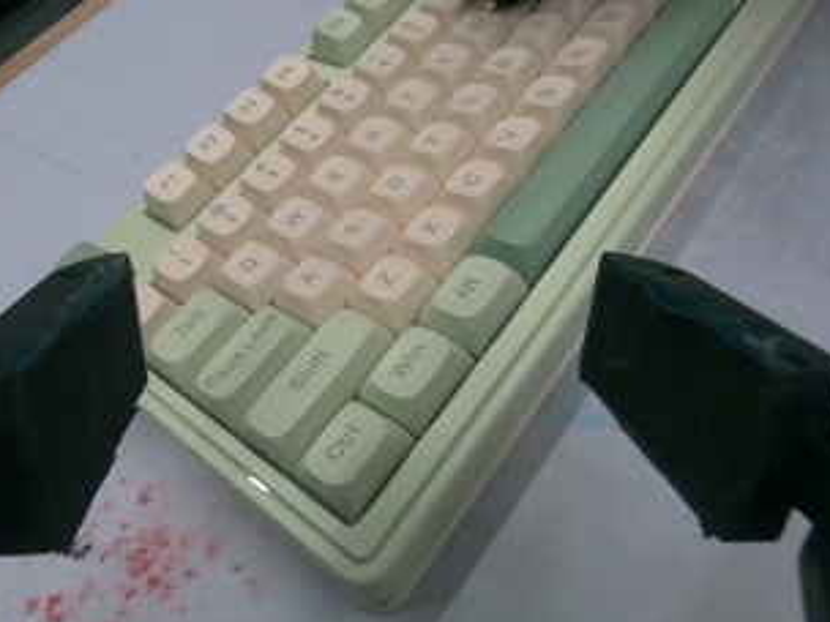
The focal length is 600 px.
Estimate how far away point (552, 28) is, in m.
0.184
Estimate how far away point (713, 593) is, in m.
0.115
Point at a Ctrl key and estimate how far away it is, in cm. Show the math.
Location: (348, 467)
Opposite edges: (321, 499), (383, 420)
Size in the image = √((383 - 321)² + (499 - 420)²) = 100 px
Real size ≈ 2.1 cm
Distance from the camera = focal length × real size / size in the image = 600 × 2.1 / 100 = 12.6 cm
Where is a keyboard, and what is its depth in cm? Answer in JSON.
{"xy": [369, 227], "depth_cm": 15.8}
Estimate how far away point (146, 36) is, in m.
0.352
